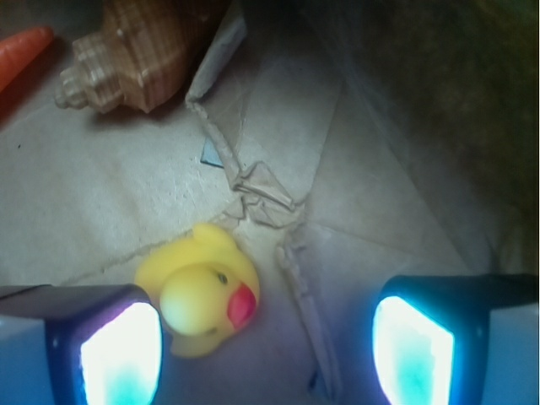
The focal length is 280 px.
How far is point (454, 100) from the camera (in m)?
0.082
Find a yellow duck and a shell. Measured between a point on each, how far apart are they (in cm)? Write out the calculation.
Yellow duck: pixel (197, 278), depth ≈ 6.5 cm
Shell: pixel (133, 63), depth ≈ 7.4 cm
Difference across the image ≈ 5.9 cm
Depth difference = 7.4 − 6.5 = 0.9 cm
Straight-line distance = √(difference across the image² + depth difference²) = √(5.9² + 0.9²) = 6.0 cm
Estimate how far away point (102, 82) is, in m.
0.075
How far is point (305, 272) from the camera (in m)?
0.087
